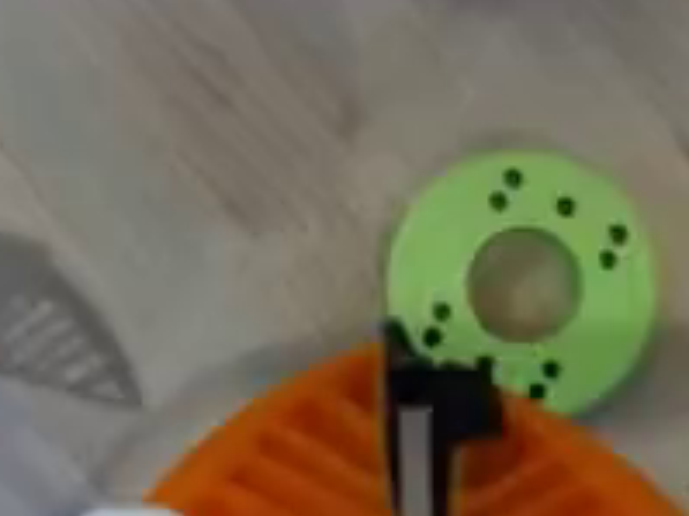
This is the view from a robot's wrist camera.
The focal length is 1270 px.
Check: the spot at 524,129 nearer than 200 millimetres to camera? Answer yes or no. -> no
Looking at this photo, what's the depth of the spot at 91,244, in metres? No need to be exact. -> 0.42 metres
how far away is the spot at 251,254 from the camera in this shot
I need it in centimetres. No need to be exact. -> 42 centimetres
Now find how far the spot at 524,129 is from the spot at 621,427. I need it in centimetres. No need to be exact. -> 11 centimetres
